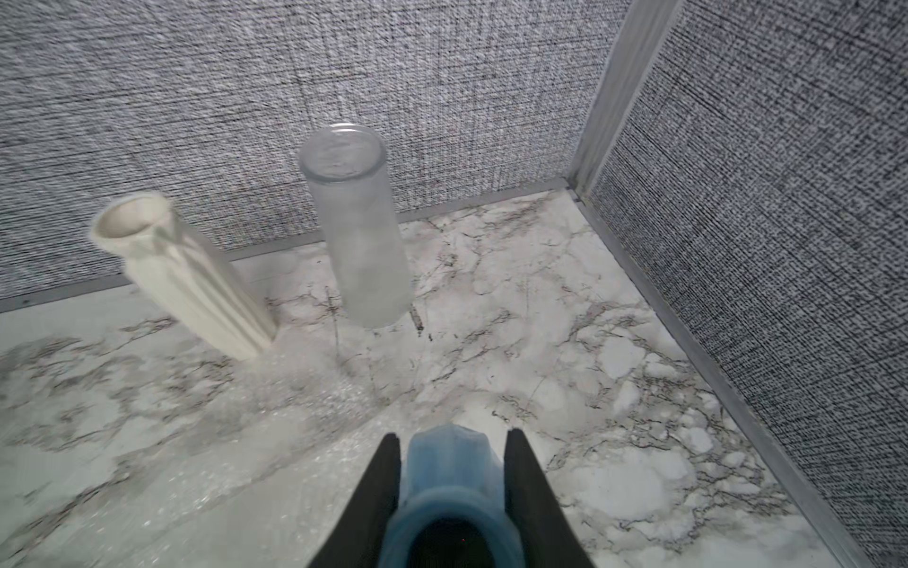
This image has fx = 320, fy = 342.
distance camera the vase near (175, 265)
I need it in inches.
9.6 inches
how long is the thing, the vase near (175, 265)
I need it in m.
0.190 metres
